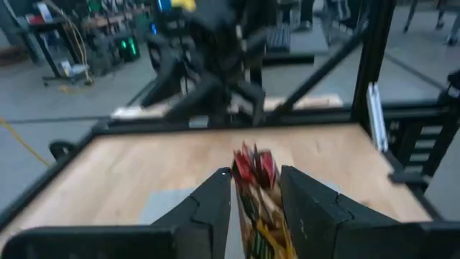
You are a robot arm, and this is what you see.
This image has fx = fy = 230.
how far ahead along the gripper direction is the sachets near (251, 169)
Along where the gripper points, the separation between its tips and the sachets near (251, 169) is 0.225m.
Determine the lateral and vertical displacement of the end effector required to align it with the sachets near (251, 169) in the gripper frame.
The alignment correction needed for the sachets near (251, 169) in the tool frame is 0.020m to the right and 0.124m down.
